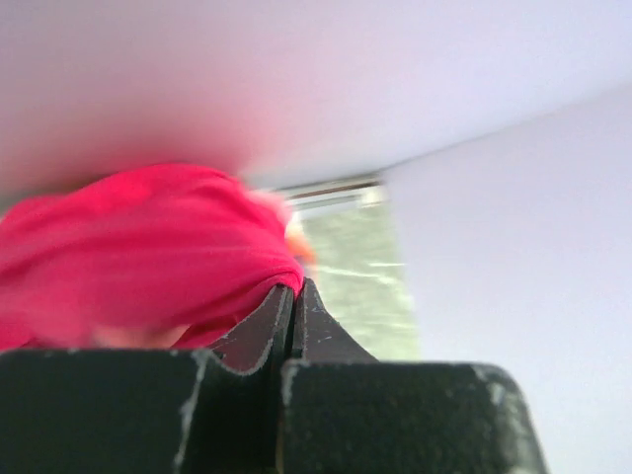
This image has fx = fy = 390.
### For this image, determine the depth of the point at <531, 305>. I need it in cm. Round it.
56

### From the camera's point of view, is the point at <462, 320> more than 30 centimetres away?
Yes

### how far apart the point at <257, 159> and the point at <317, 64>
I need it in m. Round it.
0.19

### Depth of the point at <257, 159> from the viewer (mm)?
391

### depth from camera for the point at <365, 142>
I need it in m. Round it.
0.44

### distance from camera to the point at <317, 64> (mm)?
212

